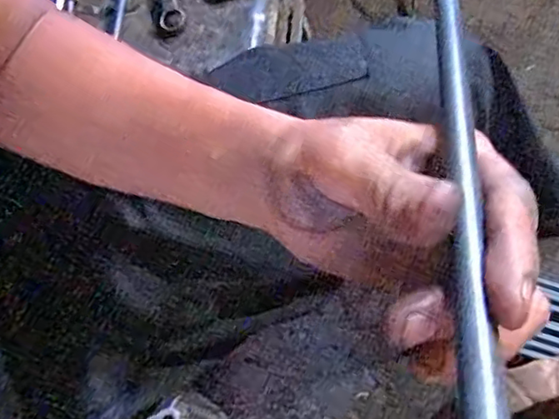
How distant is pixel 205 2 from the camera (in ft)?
2.156

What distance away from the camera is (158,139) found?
0.310 metres

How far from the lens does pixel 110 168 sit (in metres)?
0.337

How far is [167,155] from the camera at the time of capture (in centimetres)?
30.6

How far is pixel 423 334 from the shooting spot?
17.3 cm

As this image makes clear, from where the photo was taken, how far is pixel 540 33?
102.1 cm

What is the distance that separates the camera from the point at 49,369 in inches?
16.00

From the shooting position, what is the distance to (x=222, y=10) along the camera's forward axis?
0.647 metres

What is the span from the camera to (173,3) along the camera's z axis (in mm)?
670
